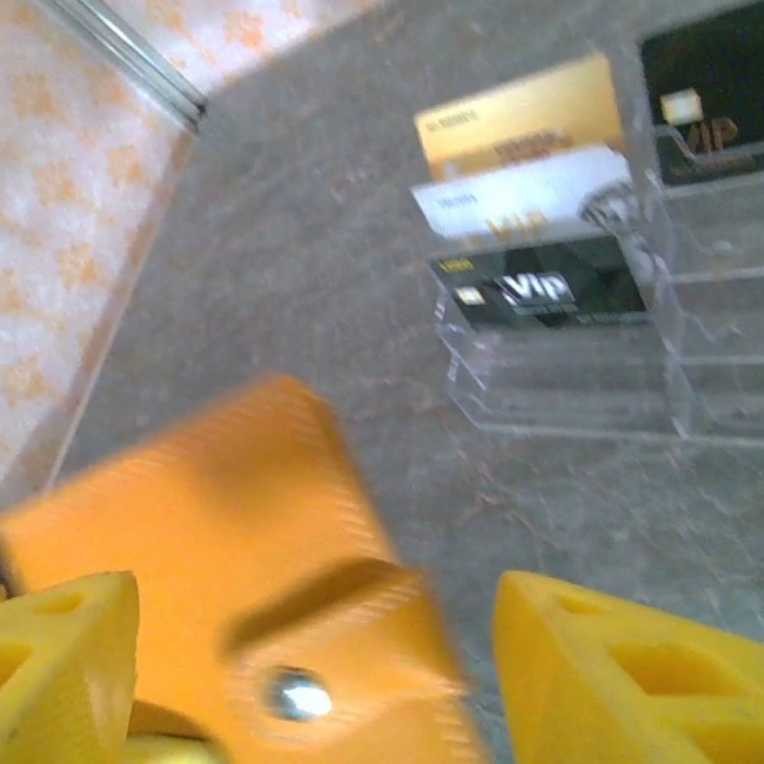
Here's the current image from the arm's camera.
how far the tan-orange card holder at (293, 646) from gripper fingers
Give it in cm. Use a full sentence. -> The distance from the fingertips to the tan-orange card holder at (293, 646) is 2.9 centimetres.
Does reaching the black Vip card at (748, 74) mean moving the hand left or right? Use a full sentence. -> In the photo, the black Vip card at (748, 74) is found to the right of the gripper.
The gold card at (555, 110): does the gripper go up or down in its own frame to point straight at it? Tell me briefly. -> Go up.
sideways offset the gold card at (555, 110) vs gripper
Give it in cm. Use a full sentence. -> The left/right gap between the gripper fingers and the gold card at (555, 110) measures 9.4 centimetres to the right.
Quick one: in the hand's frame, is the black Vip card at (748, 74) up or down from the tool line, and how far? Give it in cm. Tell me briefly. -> You'd move 6.4 centimetres up.
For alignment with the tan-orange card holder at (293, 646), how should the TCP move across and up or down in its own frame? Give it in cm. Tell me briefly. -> You'd move 0.4 centimetres to the left and 2.5 centimetres down.
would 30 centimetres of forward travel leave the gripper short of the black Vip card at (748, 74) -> no
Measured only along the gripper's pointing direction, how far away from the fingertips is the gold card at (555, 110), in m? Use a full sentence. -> The approach depth from the fingertips to the gold card at (555, 110) is about 0.205 metres.
